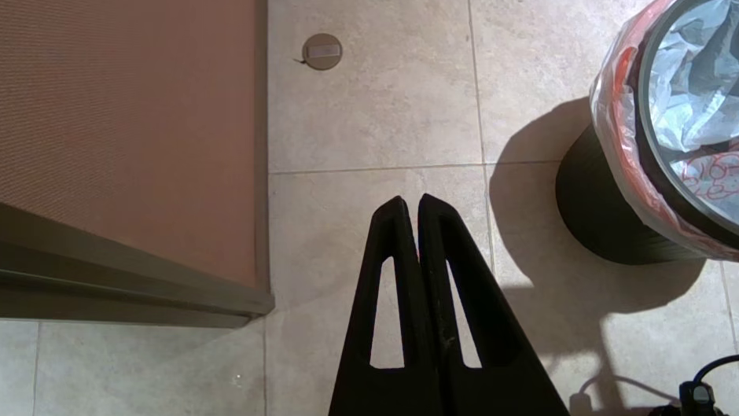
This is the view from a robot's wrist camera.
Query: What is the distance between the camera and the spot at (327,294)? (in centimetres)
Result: 68.5 centimetres or so.
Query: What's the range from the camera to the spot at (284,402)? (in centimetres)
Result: Approximately 64.7 centimetres.
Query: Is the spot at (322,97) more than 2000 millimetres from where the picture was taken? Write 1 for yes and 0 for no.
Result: 0
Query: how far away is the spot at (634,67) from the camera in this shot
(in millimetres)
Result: Around 450 millimetres.
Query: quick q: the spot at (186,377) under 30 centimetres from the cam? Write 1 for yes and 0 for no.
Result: 0
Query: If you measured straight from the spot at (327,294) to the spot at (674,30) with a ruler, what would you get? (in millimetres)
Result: 484 millimetres
